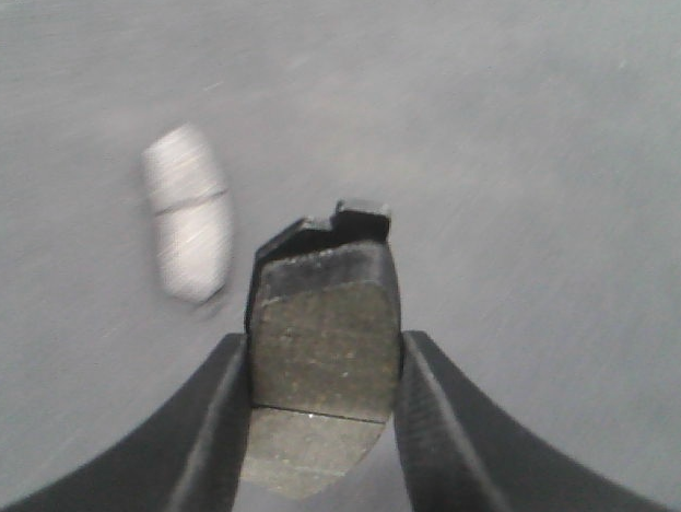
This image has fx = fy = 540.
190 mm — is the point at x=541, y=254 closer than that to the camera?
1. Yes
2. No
2.
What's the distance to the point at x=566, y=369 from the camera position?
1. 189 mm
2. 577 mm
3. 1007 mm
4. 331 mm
4.
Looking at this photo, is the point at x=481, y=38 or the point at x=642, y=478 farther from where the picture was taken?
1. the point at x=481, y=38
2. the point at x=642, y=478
1.
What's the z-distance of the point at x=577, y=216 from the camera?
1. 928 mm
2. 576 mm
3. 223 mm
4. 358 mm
4.
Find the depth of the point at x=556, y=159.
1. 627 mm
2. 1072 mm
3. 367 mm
3.
